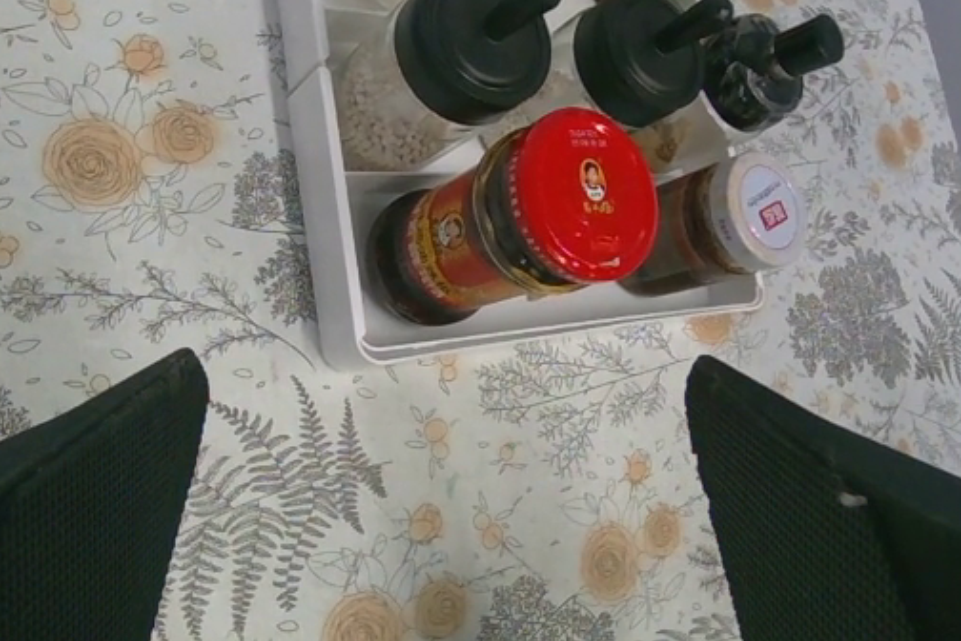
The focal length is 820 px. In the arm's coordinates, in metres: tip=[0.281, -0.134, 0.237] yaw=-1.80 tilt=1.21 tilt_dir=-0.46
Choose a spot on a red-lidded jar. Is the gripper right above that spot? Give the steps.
Red-lidded jar: at (563, 199)
Spot straight below the gripper: (165, 434)
Gap right in the image ≈ 0.099 m
Gap up in the image ≈ 0.078 m
Image right, in the arm's axes = (cos(yaw), sin(yaw)) = (cos(-1.80), sin(-1.80)) = (-0.227, -0.974)
Image up, in the arm's axes = (-sin(yaw), cos(yaw)) = (0.974, -0.227)
Move = gap right × image right + gap up × image up = 0.099 × (-0.227, -0.974) + 0.078 × (0.974, -0.227) = (0.053, -0.114) m
Goal = tip + move = (0.281, -0.134) + (0.053, -0.114) = (0.334, -0.248) m
Distance to move = √(0.053² + (-0.114)²) = 0.126 m
Lined up (within 0.02 m)? 0.126 ≥ 0.02, so no
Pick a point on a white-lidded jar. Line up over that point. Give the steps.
White-lidded jar: at (750, 214)
Spot straight below the gripper: (165, 434)
Gap right in the image ≈ 0.247 m
Gap up in the image ≈ 0.110 m
Image right, in the arm's axes = (cos(yaw), sin(yaw)) = (cos(-1.80), sin(-1.80)) = (-0.227, -0.974)
Image up, in the arm's axes = (-sin(yaw), cos(yaw)) = (0.974, -0.227)
Move = gap right × image right + gap up × image up = 0.247 × (-0.227, -0.974) + 0.110 × (0.974, -0.227) = (0.051, -0.266) m
Goal = tip + move = (0.281, -0.134) + (0.051, -0.266) = (0.332, -0.400) m
Distance to move = √(0.051² + (-0.266)²) = 0.271 m
Lined up before the move (within 0.02 m)? 0.271 ≥ 0.02, so no
